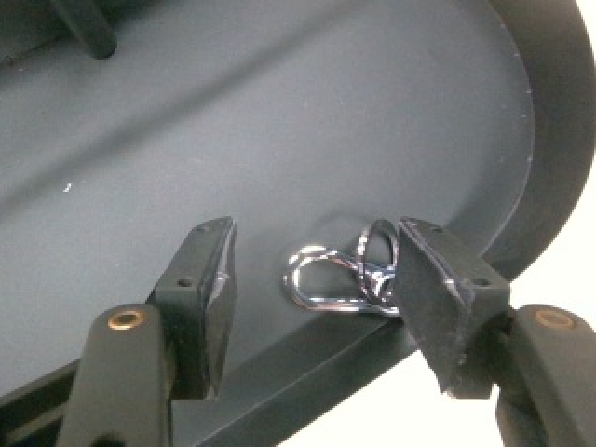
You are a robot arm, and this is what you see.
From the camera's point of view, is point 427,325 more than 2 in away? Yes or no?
yes

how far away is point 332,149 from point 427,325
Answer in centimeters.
8.6 cm

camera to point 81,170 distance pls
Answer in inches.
5.5 in

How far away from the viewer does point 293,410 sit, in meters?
0.135 m

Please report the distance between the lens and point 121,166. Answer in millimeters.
143 mm

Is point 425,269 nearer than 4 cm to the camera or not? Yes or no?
no

